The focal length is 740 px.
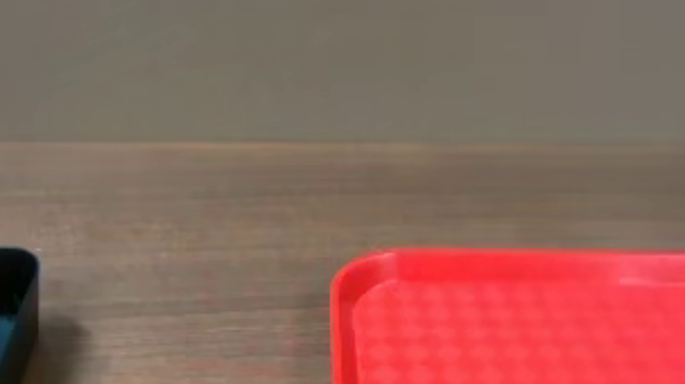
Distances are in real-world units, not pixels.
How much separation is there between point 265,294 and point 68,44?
0.284 m

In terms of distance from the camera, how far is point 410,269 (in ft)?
1.440

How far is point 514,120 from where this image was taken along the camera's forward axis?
63.0 cm

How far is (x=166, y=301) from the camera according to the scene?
16.28 inches

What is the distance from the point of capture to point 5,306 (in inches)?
15.11

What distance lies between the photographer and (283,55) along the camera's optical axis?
0.589 metres

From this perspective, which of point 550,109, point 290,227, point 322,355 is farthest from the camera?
point 550,109

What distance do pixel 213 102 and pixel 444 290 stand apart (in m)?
0.271

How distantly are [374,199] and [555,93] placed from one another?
0.652 feet

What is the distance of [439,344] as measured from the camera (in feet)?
1.261

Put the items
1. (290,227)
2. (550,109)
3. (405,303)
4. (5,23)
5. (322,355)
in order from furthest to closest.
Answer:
(550,109), (5,23), (290,227), (405,303), (322,355)

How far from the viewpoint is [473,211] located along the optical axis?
1.717 feet

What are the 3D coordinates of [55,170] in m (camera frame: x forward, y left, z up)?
(0.558, 0.220, 0.016)

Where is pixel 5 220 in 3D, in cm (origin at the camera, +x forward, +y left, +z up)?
(48.9, 22.7, -1.9)

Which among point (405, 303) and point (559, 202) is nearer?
point (405, 303)

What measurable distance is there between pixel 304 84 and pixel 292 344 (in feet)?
0.897

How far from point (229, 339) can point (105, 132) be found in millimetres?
289

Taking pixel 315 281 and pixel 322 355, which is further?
pixel 315 281

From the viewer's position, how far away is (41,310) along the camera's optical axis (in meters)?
0.403

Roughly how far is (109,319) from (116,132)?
0.818ft

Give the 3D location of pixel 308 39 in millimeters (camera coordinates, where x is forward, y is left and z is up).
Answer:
(584, 27, 119)

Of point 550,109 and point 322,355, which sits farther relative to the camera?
point 550,109

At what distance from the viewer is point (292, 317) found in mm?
404
